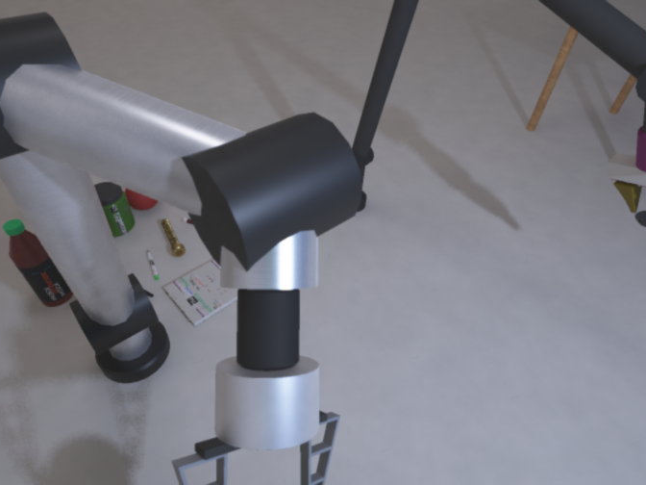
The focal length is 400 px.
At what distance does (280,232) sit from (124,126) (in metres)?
0.13

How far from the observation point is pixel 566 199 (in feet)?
3.71

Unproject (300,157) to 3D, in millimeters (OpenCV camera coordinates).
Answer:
(-15, -57, 268)

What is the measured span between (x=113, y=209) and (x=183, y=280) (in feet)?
0.79

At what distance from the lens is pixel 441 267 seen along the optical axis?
3.034ft

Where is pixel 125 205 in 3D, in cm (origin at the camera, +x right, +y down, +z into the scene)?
(-46.3, -8.7, 91.6)

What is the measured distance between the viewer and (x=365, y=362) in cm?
74.1

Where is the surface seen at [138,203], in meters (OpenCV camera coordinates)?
(-0.457, -0.097, 0.973)

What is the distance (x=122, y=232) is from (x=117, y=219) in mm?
39

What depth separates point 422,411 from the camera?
2.238 ft

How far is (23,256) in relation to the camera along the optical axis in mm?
694

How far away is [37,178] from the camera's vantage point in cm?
33.6

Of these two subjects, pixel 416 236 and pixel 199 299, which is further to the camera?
pixel 416 236

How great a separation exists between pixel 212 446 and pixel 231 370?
0.05 meters

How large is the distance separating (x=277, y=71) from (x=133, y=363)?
1401 millimetres

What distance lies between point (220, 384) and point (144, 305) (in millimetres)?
412

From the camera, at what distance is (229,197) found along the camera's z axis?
0.780 feet

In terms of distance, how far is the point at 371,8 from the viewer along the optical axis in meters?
2.46

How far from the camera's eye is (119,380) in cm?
67.4
